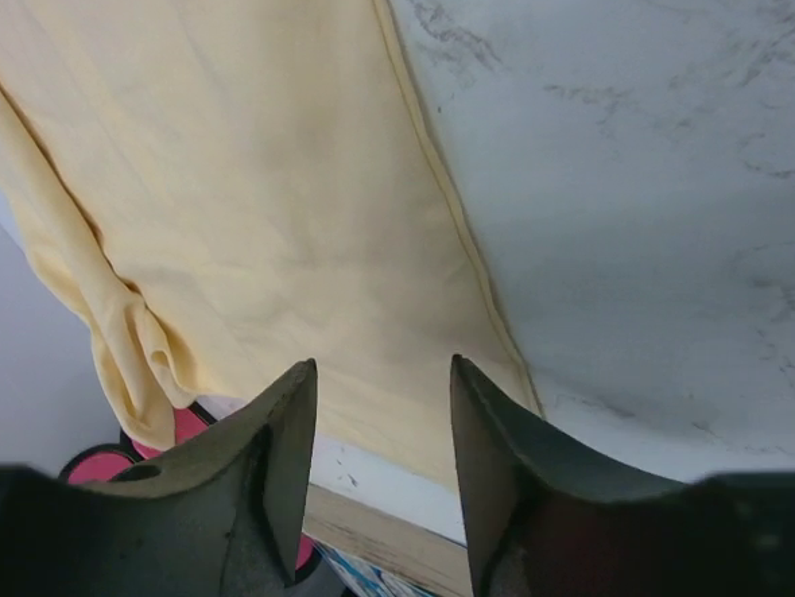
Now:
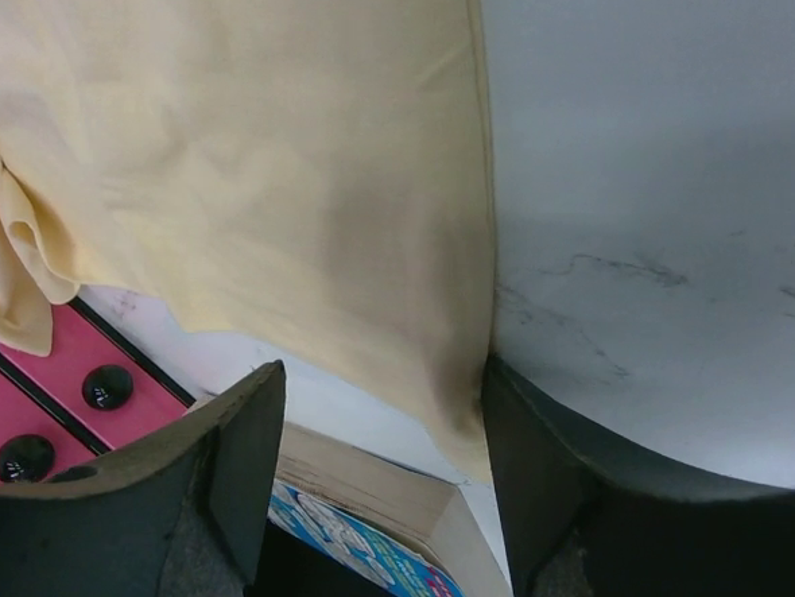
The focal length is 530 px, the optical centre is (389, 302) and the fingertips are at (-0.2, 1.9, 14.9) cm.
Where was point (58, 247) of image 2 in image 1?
[184, 366]
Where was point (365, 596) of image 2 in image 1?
out of view
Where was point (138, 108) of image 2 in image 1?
[254, 282]
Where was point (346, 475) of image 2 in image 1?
[420, 554]
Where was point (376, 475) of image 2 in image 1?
[444, 554]
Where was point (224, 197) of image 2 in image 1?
[315, 343]
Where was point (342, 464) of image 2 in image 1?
[416, 544]
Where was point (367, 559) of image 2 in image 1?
out of view
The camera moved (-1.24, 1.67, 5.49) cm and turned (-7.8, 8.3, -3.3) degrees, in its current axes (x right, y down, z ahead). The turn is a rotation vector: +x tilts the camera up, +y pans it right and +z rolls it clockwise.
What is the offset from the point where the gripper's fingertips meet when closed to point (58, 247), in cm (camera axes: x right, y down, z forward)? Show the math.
Match in image 1: (184, 366)
Lens distortion: small, but the parallax is too slight for a reliable depth
Depth by eye ≈ 28.1 cm
Right of the camera ≈ -17.8 cm
Down from the camera ≈ -3.0 cm
Offset = (right, down, depth) − fingertips = (-17.8, -3.0, 28.1) − (-0.2, 1.9, 14.9) = (-17.6, -4.9, 13.2) cm
Between the fingers? no
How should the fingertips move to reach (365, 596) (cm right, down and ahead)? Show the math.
Match in image 1: out of view, so can't triangulate
Depth by eye ≈ 33.9 cm
Right of the camera ≈ -1.5 cm
Down from the camera ≈ 19.0 cm
Offset = (right, down, depth) − fingertips = (-1.5, 19.0, 33.9) − (-0.2, 1.9, 14.9) = (-1.3, 17.1, 19.0) cm
Between the fingers? no
